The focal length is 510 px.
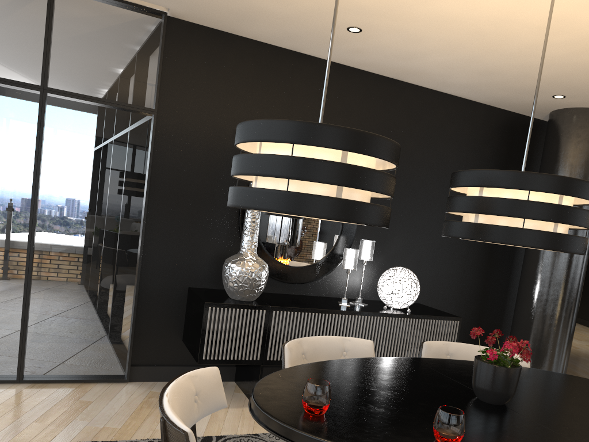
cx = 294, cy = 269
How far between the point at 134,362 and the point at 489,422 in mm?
2849

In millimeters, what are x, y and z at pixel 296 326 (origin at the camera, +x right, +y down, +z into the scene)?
(15, 416, 3752)

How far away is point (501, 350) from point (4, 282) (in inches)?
126

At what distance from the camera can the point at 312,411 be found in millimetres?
1682

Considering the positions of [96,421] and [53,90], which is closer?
[96,421]

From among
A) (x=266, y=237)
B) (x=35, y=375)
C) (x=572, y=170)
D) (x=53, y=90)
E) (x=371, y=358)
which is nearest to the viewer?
(x=371, y=358)

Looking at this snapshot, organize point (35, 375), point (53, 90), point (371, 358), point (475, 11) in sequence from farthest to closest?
point (35, 375)
point (53, 90)
point (475, 11)
point (371, 358)

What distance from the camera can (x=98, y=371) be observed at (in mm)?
3826

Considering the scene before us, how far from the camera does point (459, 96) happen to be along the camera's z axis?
15.5 ft

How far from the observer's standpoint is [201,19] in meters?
3.66

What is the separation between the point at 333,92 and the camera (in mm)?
4241

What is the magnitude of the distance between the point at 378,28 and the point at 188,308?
7.96 feet

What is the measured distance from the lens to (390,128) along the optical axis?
4.50 meters

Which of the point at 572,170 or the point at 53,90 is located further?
the point at 572,170

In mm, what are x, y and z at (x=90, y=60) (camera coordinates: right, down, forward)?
(-1408, -1447, 3507)

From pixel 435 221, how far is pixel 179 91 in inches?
102

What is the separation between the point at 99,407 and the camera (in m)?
3.37

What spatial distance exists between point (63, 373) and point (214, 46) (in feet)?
8.79

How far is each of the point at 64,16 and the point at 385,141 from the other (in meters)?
2.96

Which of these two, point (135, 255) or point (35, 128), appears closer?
point (35, 128)

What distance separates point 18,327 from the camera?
3573 mm

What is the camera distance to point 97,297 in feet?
12.3

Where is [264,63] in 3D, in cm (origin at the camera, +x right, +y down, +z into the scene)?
(-23, -162, 398)
